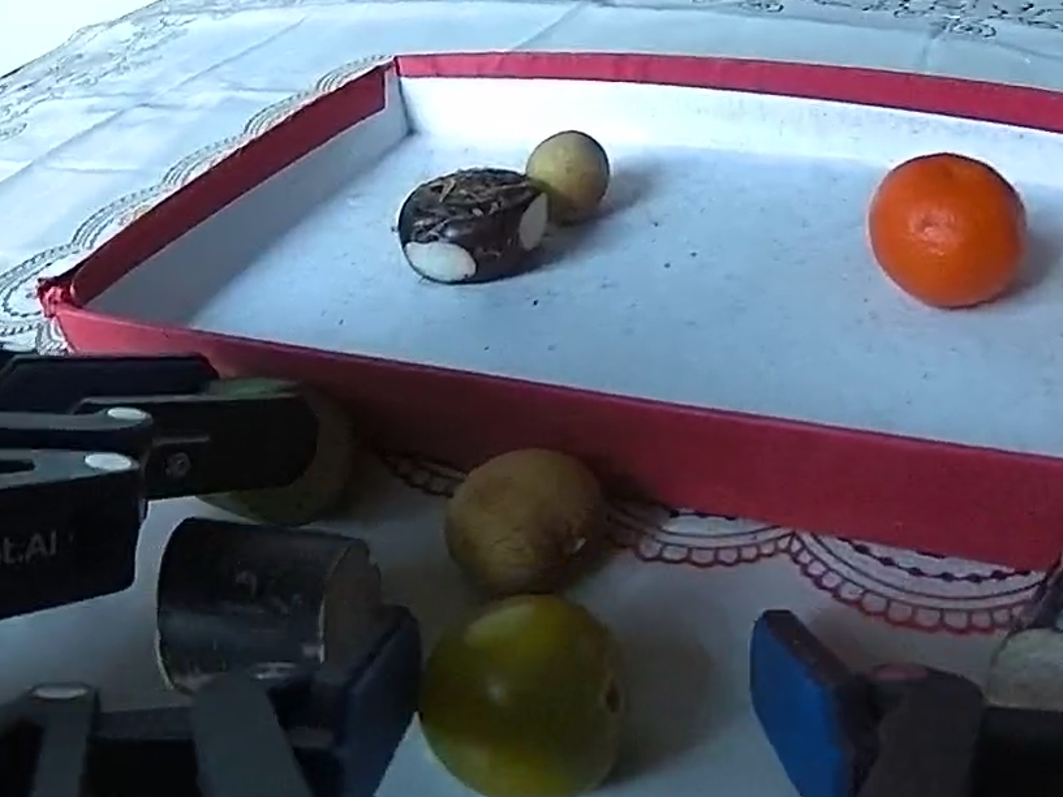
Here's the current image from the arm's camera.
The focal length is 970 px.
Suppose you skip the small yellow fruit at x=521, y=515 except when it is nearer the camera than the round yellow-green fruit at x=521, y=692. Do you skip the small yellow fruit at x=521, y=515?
yes

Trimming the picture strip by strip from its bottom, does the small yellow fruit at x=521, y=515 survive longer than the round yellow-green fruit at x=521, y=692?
yes

